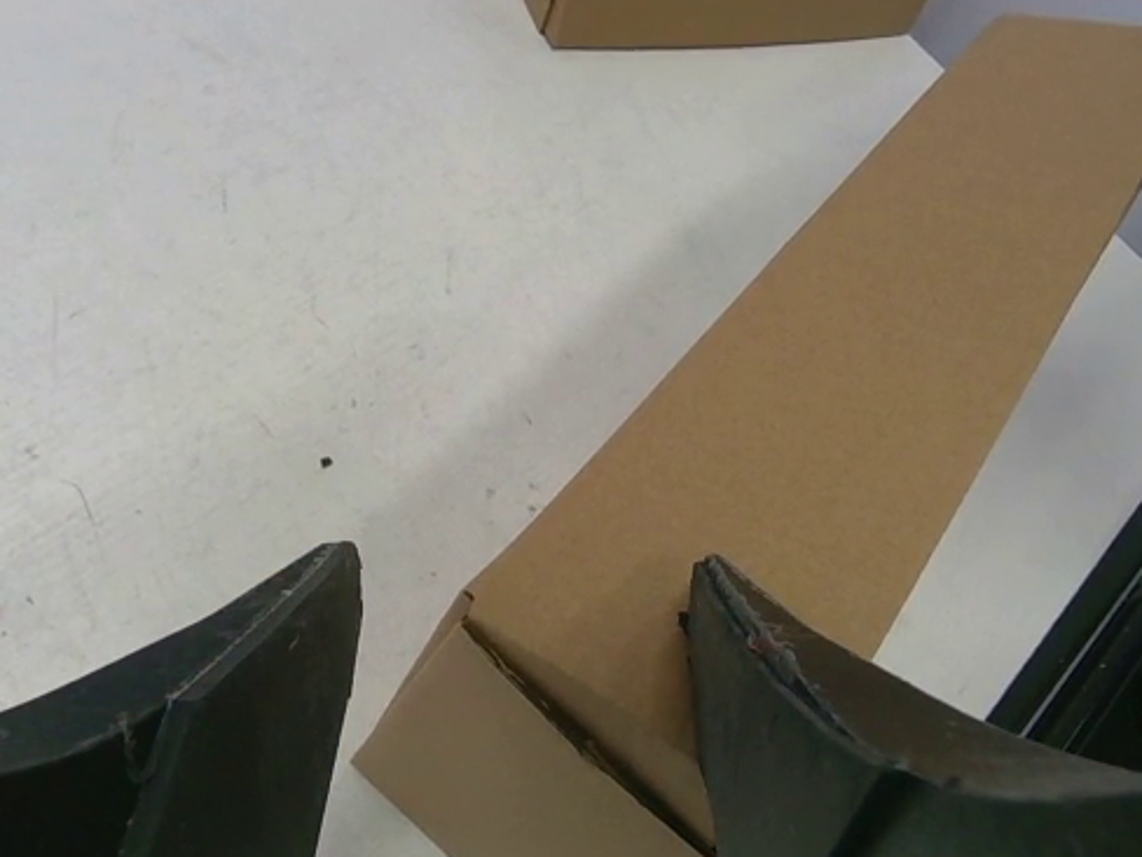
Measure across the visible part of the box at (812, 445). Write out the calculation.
Actual size ≈ 5.9 cm
Edges: (691, 351), (936, 542)
Size in pixels = √((936 − 691)² + (542 − 351)²) = 311 px
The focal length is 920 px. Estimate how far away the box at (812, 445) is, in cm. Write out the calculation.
Distance from the camera = focal length × actual size / size in pixels = 920 × 5.9 / 311 = 17.5 cm
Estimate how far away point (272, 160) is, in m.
0.395
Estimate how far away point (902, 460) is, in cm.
17.3
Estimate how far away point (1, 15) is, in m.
0.386
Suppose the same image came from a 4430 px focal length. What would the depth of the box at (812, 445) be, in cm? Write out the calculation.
Distance from the camera = focal length × actual size / size in pixels = 4430 × 5.9 / 311 = 84.0 cm
